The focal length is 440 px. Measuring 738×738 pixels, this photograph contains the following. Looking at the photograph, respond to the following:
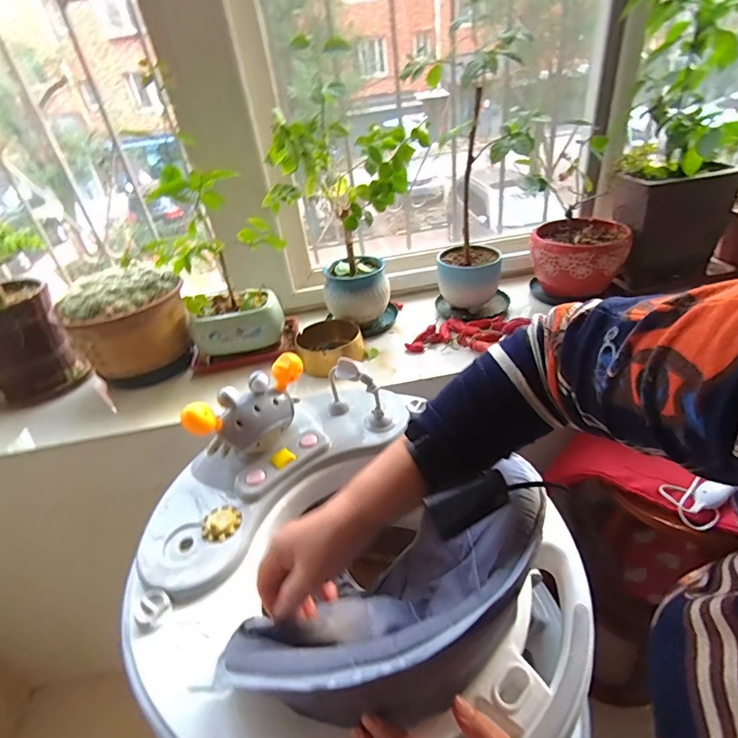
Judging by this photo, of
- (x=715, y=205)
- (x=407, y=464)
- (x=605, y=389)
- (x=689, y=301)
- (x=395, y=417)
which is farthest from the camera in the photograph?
(x=715, y=205)

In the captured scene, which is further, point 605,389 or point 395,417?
point 395,417

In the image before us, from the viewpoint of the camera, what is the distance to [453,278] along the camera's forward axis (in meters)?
0.963

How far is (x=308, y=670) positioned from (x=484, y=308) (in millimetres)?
870

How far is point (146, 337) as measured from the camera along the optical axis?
34.52 inches

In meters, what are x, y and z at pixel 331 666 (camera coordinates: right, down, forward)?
(-0.027, 0.211, 0.310)

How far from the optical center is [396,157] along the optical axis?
790 millimetres

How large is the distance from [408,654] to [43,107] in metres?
1.251

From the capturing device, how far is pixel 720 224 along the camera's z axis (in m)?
1.003

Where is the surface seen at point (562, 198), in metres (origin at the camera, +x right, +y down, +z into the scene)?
(0.444, -0.391, 0.996)

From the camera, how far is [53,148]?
39.79 inches

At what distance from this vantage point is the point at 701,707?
0.238 m

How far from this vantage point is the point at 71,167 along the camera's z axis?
40.63 inches

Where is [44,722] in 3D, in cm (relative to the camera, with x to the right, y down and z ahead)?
(-100.8, 109.8, 135.1)

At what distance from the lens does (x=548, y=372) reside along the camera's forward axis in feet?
1.130

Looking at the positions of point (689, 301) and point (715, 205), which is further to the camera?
point (715, 205)

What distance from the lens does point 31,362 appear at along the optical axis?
3.017ft

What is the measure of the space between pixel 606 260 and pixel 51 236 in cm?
130.9

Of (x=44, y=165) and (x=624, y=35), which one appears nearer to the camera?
(x=624, y=35)

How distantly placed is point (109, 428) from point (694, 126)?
120.5cm

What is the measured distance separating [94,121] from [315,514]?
3.491 feet

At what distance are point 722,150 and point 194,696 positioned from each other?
1300mm

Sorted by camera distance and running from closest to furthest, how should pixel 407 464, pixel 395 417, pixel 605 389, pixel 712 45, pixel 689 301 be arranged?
pixel 689 301, pixel 605 389, pixel 407 464, pixel 395 417, pixel 712 45
